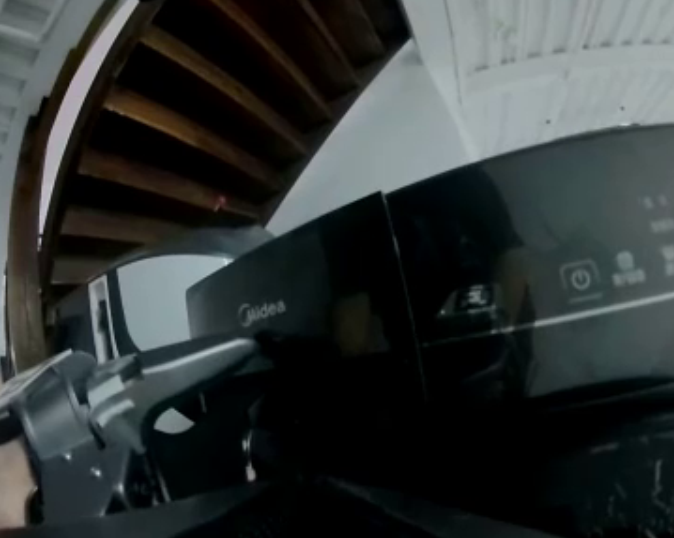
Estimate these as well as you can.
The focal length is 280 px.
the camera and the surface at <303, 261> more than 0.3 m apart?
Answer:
No.
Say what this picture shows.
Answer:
It shows a gripper beside the front of a shiny black household appliance, with wooden stairs behind it.
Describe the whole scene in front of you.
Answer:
A glossy black Midea appliance with a control panel fills much of the view, and a gripper reaches in from the left. Behind it, a dark wooden staircase curves upward beside a pale wall. The ceiling is white and looks ridged.
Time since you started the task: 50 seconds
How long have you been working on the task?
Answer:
50 seconds
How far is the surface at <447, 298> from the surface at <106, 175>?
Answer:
1.447 m.
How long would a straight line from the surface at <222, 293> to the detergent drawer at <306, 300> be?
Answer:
0.086 m.
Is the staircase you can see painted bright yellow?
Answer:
No, it is dark brown.
